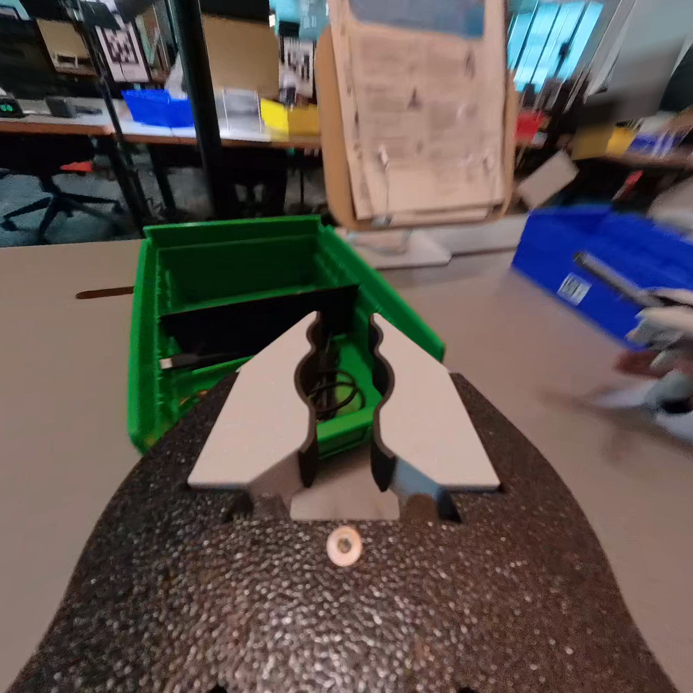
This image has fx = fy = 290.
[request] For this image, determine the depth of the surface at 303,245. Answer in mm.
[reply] Its depth is about 413 millimetres.
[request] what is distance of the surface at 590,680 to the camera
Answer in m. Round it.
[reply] The camera is 0.04 metres from the surface at 590,680.
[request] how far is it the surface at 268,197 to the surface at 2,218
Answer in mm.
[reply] 1865 millimetres or so.
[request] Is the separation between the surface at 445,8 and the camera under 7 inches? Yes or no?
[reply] no
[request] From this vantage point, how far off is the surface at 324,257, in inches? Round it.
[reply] The surface at 324,257 sits about 16 inches away.
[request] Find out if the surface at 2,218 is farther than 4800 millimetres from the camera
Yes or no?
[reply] no
